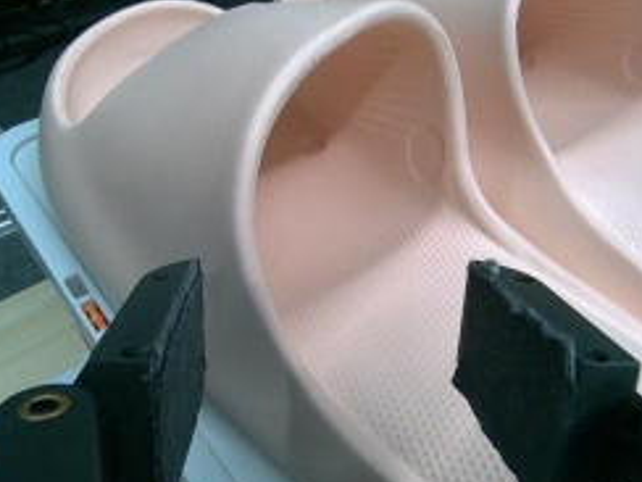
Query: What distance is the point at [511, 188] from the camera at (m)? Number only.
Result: 0.183
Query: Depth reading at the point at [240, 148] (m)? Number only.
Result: 0.117
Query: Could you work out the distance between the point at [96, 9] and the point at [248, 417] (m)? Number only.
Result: 2.171
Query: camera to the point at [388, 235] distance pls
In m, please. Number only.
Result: 0.170
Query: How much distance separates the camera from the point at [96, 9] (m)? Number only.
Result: 1.978
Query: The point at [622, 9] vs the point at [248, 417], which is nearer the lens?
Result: point at [248, 417]
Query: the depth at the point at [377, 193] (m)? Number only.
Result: 0.182
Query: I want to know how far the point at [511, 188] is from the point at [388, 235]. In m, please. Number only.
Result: 0.045
